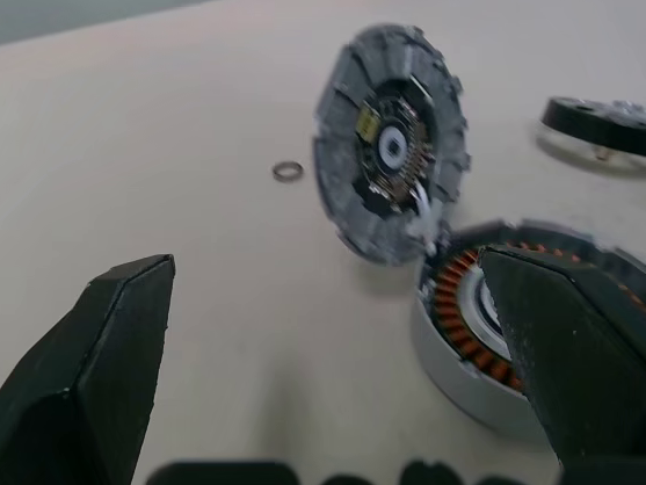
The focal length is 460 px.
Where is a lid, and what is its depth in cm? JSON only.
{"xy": [392, 159], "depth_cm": 18.4}
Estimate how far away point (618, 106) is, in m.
0.274
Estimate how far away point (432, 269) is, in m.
0.192
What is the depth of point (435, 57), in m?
0.189
